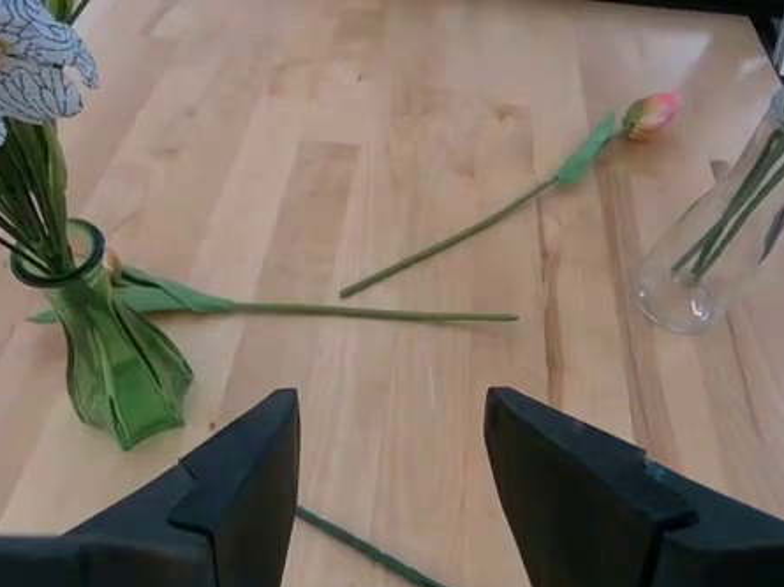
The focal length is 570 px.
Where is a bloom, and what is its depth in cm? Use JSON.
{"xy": [652, 111], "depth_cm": 46.0}
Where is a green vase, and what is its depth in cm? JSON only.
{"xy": [127, 367], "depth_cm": 28.0}
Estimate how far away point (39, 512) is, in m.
0.29
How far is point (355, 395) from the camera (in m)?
0.33
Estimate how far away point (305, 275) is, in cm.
38.3
